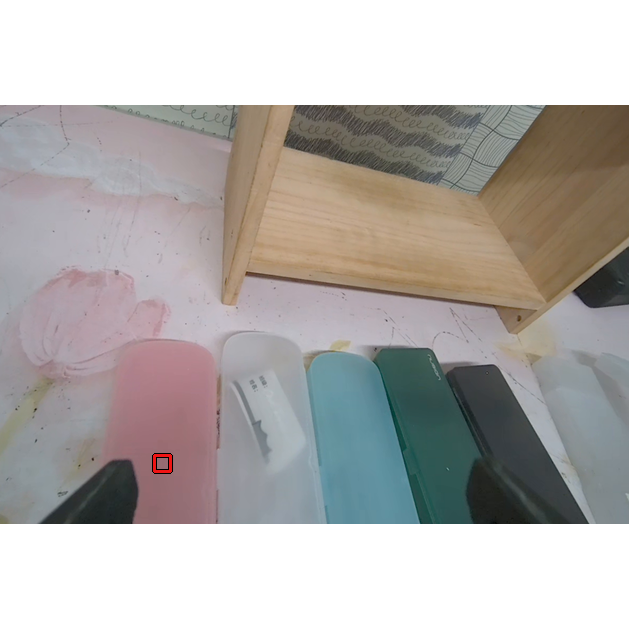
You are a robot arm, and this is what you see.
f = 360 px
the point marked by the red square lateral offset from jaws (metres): 0.10 to the left
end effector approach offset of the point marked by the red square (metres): 0.10
